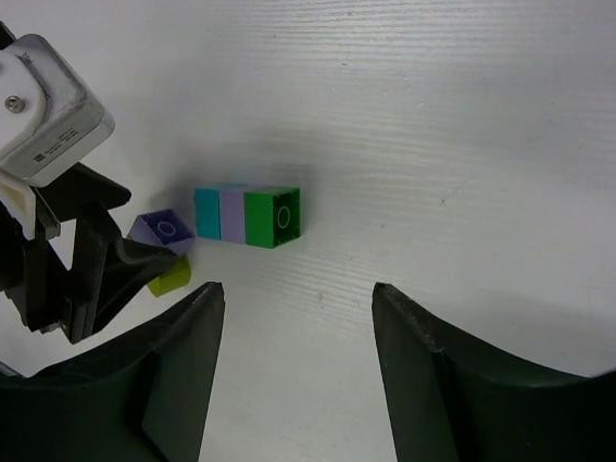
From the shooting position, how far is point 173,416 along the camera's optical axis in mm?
93

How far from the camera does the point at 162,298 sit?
34.5 centimetres

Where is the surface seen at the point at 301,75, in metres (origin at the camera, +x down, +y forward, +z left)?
(-0.089, 0.245, 0.004)

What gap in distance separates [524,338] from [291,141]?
164mm

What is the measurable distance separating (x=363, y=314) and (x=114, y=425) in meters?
0.20

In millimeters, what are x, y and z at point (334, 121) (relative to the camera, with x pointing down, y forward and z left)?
(-62, 241, -14)

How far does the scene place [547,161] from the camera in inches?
7.65

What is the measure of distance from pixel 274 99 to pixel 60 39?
8.59 inches

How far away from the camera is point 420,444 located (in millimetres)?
88

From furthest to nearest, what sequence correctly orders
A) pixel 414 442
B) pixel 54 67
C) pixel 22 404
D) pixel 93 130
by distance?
1. pixel 93 130
2. pixel 54 67
3. pixel 414 442
4. pixel 22 404

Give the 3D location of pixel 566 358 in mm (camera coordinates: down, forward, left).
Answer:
(61, 206, -124)

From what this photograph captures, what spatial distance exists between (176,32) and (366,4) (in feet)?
0.45

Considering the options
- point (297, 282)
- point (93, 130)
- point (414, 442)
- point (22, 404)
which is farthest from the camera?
point (297, 282)

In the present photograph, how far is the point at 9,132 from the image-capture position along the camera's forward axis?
0.14m

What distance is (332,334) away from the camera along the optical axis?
0.884 ft

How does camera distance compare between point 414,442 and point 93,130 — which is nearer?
point 414,442

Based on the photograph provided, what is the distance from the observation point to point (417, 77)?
0.704ft

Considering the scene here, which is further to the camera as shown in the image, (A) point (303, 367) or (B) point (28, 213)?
(A) point (303, 367)

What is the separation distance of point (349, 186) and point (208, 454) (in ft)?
0.87

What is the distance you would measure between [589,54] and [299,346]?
0.724 feet

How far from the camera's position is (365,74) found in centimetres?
22.7

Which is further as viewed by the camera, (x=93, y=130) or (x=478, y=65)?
(x=478, y=65)

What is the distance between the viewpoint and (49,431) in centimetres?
5.1
